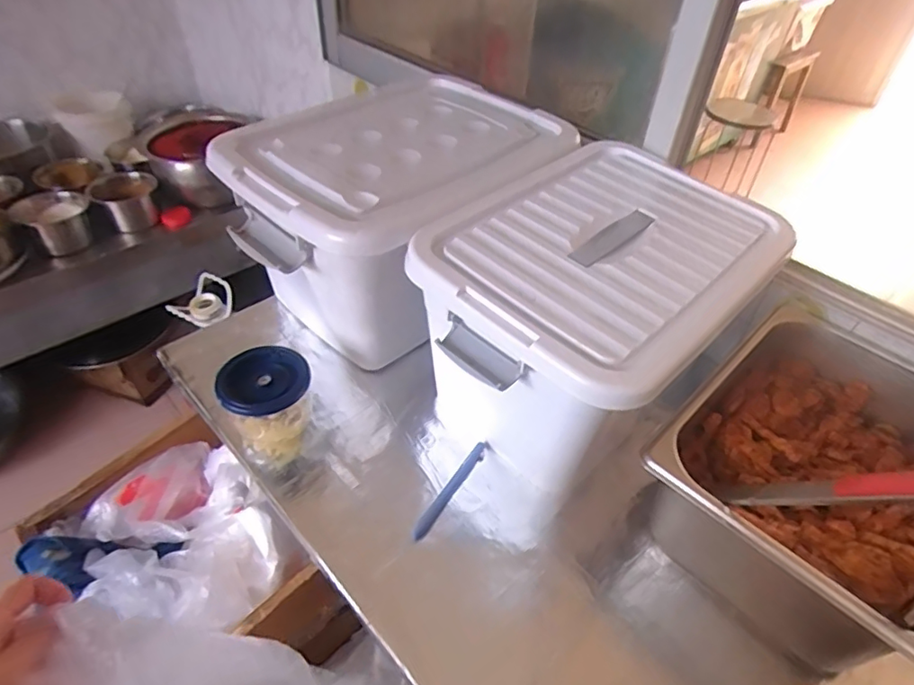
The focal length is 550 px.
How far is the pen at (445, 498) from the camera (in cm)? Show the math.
Edges: (484, 443), (412, 540)
Real size parallel to the image plane ≈ 13.6 cm
Size in the image = √((484 − 412)² + (540 − 443)²) = 121 px
Depth = focal length × real size ÷ size in the image = 550 × 13.6 ÷ 121 = 61.8 cm
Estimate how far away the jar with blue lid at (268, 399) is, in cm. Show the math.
Edges: (273, 345), (273, 468)
Real size parallel to the image plane ≈ 14.3 cm
Size in the image = 468 − 345 = 123 px
Depth = focal length × real size ÷ size in the image = 550 × 14.3 ÷ 123 = 63.9 cm
